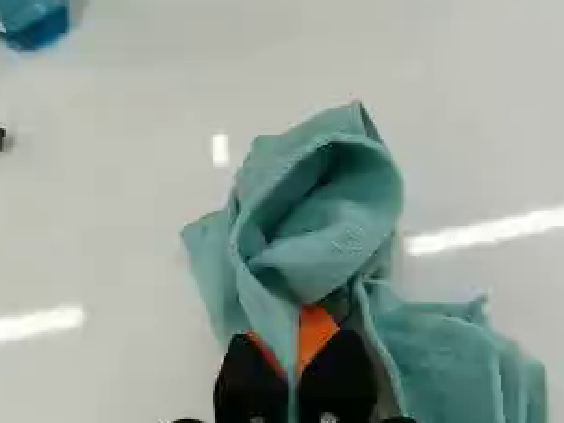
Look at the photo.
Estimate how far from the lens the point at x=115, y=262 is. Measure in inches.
10.4 in

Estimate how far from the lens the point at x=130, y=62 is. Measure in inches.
14.2 in

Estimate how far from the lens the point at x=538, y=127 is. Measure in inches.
11.4 in

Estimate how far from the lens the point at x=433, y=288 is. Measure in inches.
9.3 in

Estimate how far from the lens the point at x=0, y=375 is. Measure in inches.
9.1 in

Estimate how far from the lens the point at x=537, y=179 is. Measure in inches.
10.5 in

